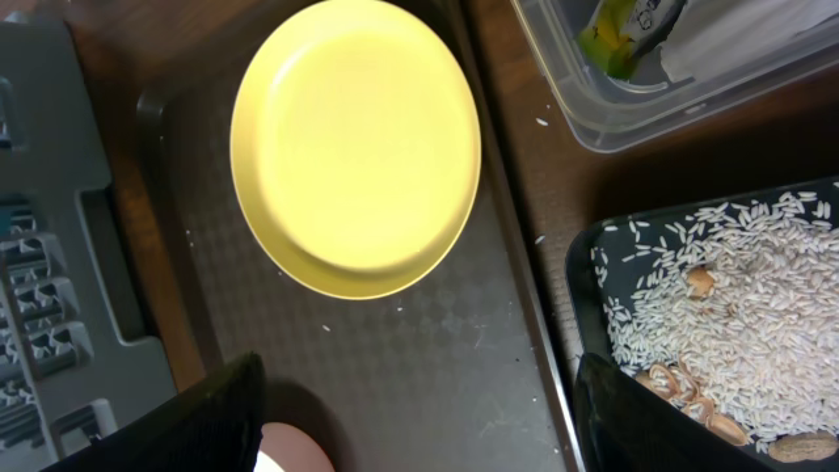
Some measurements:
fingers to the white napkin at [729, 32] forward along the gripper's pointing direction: 10.8 cm
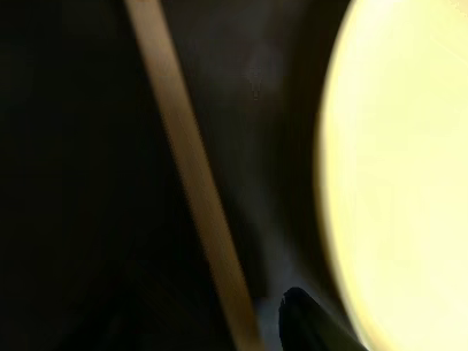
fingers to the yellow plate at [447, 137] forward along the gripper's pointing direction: 4.0 cm
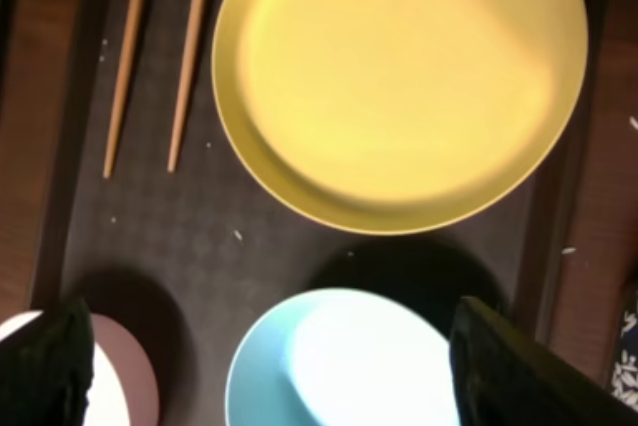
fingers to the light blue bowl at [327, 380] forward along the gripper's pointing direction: 13.5 cm
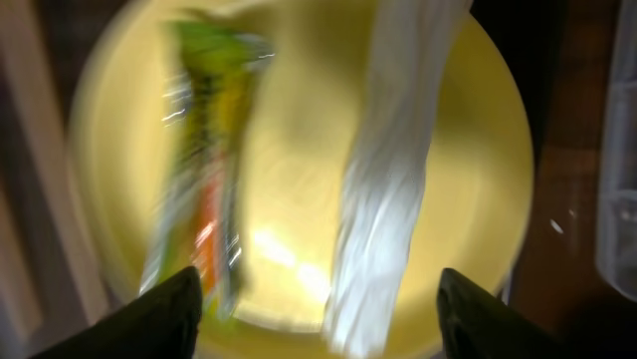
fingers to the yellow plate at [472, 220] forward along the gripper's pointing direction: 5.2 cm
